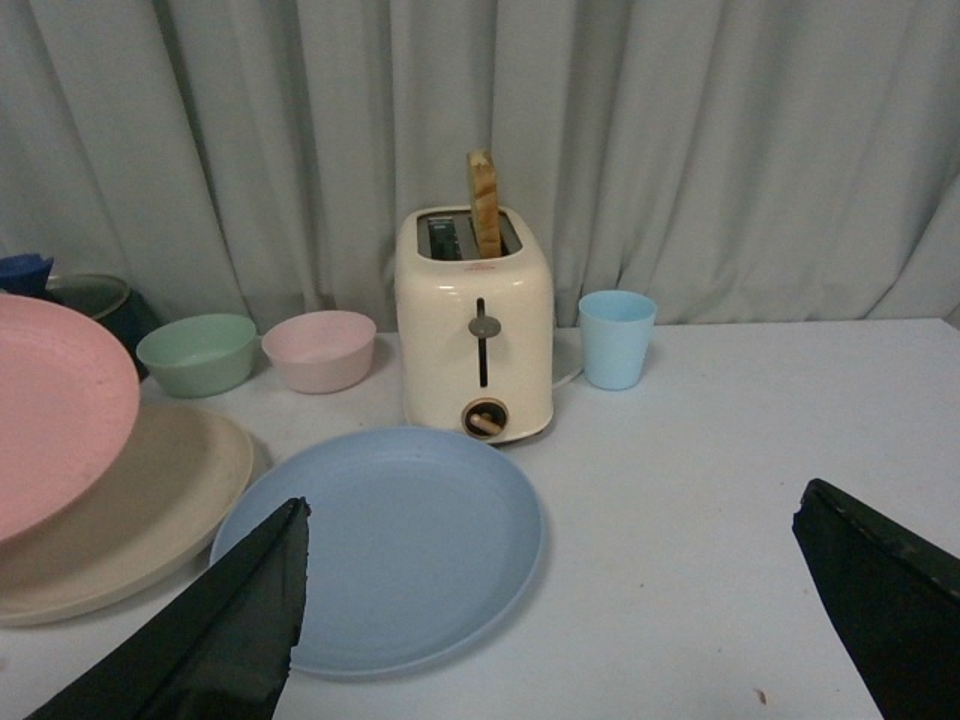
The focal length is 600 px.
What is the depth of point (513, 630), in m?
0.38
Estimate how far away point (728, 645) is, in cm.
36.7
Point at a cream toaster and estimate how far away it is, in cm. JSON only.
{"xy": [474, 315], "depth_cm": 46.2}
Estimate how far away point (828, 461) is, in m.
0.52
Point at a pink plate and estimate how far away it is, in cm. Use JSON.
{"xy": [68, 374], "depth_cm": 44.1}
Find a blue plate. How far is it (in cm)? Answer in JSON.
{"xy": [425, 518], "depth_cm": 45.8}
